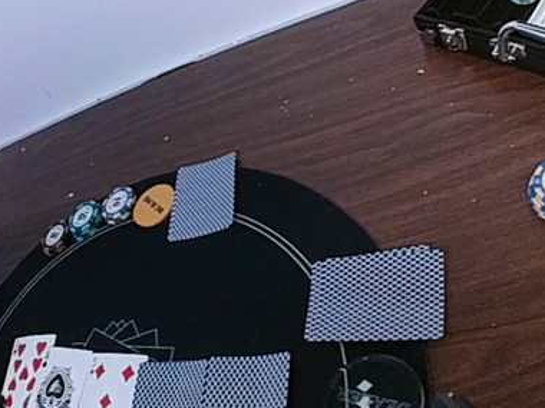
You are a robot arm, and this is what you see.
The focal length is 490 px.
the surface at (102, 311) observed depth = 16.1 in
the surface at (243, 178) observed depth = 17.1 in
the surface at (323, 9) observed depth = 21.8 in
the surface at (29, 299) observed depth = 18.1 in
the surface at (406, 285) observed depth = 12.2 in
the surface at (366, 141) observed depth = 15.9 in
